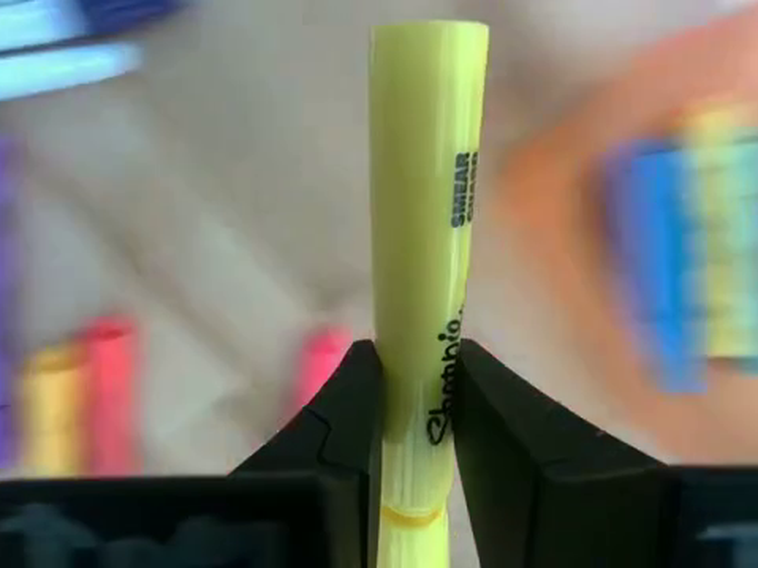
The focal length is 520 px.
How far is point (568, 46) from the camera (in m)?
0.206
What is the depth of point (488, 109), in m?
0.206
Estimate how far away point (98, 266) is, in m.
0.191
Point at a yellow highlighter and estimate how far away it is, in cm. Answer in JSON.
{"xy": [429, 54], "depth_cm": 7.6}
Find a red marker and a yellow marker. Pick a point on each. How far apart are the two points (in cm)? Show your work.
Red marker: pixel (109, 337), depth ≈ 19.5 cm
Yellow marker: pixel (53, 380), depth ≈ 19.1 cm
Difference in the image plane ≈ 2.6 cm
Depth difference = 19.5 − 19.1 = 0.4 cm
Total distance = √(difference in the image plane² + depth difference²) = √(2.6² + 0.4²) = 2.6 cm
